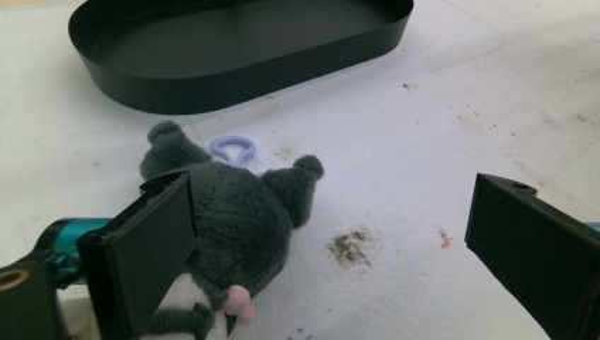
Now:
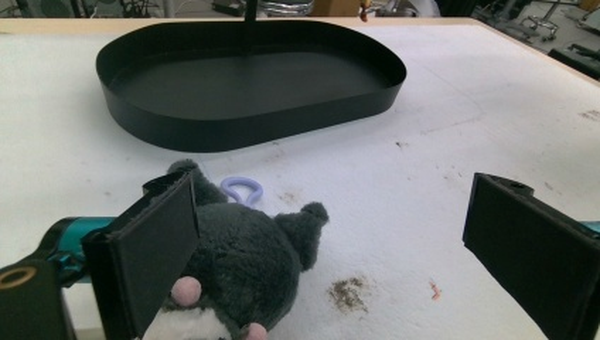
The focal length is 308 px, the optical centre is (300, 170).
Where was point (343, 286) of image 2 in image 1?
[344, 241]
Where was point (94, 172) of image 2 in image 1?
[82, 144]
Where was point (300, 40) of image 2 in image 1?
out of view
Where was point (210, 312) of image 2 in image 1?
[186, 277]
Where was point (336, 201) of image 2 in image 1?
[335, 153]
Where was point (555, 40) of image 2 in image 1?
out of view
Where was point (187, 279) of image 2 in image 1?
hidden
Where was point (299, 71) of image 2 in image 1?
[293, 16]
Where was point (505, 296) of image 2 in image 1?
hidden
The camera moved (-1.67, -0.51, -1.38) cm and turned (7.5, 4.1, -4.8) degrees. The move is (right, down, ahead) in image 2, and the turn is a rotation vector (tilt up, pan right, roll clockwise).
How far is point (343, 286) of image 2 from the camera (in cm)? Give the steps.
In image 1: (344, 241)
Lens distortion: small
Without the rotation = (344, 241) rotated by (-7.5, -4.1, 4.8) degrees = (315, 287)
Shift in x = 315 - 343 = -28 px
Pixels from centre = 315 - 300 = 15 px
Depth = (focal length · move right - pixels from centre · move ahead) / shift = (308 · (-1.67) - 15 · (-1.38)) / (-28) = (-514.36 - (-20.7)) / (-28) = -493.66 / (-28) = 17.6 cm
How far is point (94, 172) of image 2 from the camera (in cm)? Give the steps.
In image 1: (82, 144)
Lens distortion: small
Without the rotation = (82, 144) rotated by (-7.5, -4.1, 4.8) degrees = (50, 164)
Shift in x = 50 - 94 = -44 px
Pixels from centre = 50 - 300 = -250 px
Depth = (focal length · move right - pixels from centre · move ahead) / shift = (308 · (-1.67) - (-250) · (-1.38)) / (-44) = (-514.36 - 345) / (-44) = -859.36 / (-44) = 19.5 cm
